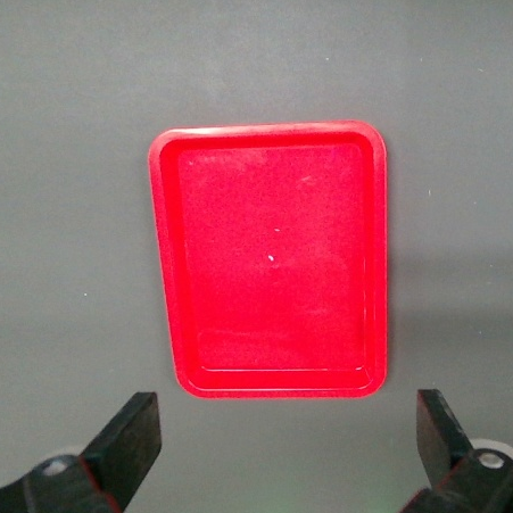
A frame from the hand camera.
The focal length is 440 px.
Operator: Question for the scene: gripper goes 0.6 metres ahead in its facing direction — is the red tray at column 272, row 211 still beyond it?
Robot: Nope.
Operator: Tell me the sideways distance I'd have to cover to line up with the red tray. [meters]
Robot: Left by 0.044 metres.
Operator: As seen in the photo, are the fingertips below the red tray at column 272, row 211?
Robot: Yep.
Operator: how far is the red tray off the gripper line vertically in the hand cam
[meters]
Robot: Up by 0.080 metres.
